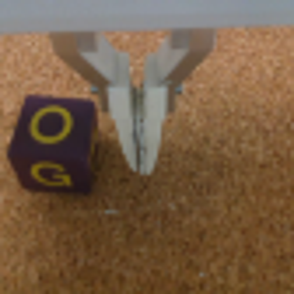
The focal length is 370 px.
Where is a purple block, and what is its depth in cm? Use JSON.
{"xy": [54, 145], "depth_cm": 17.2}
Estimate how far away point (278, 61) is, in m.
0.256
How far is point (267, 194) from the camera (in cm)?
19.8
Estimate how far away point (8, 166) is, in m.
0.199
